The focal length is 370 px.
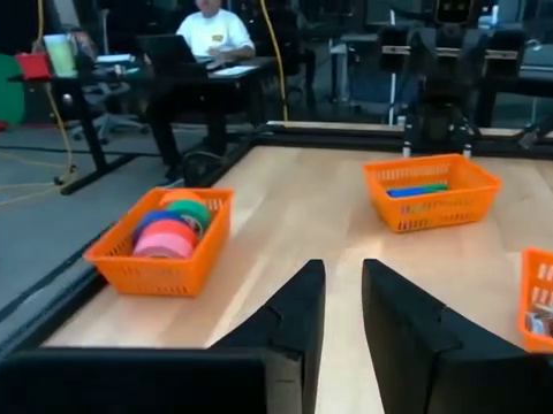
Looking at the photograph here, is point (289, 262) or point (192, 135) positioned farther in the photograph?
point (192, 135)

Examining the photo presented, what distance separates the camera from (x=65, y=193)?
2730 millimetres

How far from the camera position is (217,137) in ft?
8.120

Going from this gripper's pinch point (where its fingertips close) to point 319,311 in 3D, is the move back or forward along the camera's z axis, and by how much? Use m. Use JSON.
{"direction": "back", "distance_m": 0.032}

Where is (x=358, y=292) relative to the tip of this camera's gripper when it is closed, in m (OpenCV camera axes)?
(0.066, 0.068, 0.269)

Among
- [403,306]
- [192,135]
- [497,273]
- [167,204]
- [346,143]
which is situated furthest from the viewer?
[192,135]

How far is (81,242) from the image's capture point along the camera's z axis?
2.130m

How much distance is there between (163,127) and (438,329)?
275.2cm

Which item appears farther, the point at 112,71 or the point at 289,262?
the point at 112,71

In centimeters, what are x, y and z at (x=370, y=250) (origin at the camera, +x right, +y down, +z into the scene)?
(11.3, 5.2, 43.8)

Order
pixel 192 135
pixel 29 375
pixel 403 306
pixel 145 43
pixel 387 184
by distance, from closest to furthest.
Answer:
pixel 29 375 < pixel 403 306 < pixel 387 184 < pixel 145 43 < pixel 192 135

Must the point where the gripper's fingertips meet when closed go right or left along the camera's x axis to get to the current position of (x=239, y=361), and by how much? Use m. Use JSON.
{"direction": "left", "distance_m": 0.022}

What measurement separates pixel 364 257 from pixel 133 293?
0.844 feet

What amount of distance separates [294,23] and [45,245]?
2.428 meters

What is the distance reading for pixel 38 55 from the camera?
7.268 feet

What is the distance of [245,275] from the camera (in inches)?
16.45

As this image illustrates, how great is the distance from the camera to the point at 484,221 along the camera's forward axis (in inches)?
18.52

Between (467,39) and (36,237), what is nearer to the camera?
(467,39)

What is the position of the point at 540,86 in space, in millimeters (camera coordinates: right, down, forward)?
(713, -325, 947)

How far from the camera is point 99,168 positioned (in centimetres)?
296.2

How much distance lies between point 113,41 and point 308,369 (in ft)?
13.307

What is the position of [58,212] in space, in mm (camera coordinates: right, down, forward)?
(-1385, 35, 2482)

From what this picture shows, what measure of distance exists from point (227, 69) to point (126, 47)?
1.953 m

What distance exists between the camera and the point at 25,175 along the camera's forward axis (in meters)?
3.073

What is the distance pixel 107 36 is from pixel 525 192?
384.5cm

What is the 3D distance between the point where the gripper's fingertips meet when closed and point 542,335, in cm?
23.4

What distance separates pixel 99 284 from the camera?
1.362 ft
